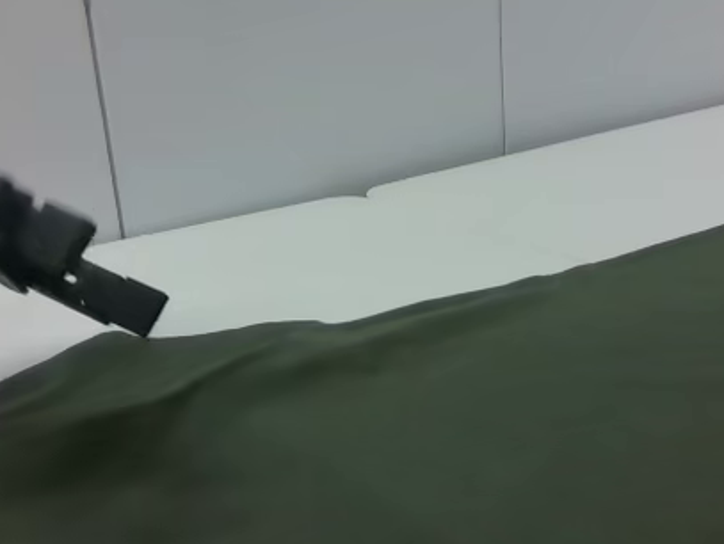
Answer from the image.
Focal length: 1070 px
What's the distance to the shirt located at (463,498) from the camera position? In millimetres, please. Roughly 425 mm from the viewpoint.
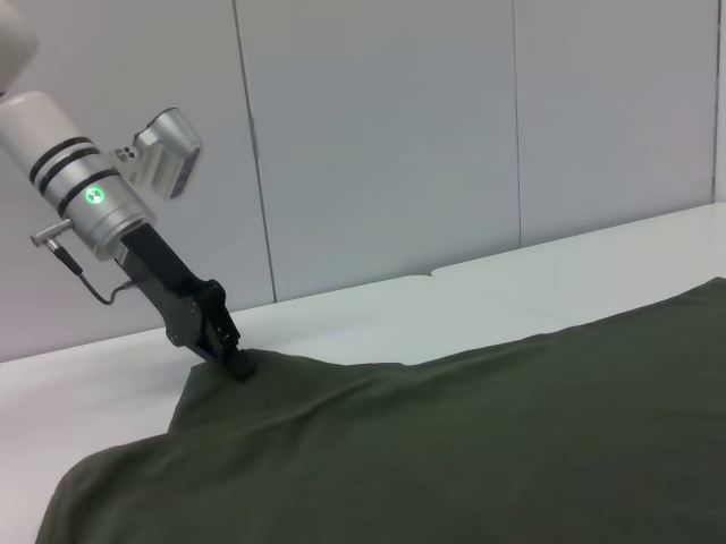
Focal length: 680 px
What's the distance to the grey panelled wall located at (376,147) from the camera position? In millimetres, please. Roughly 887 mm from the viewpoint.
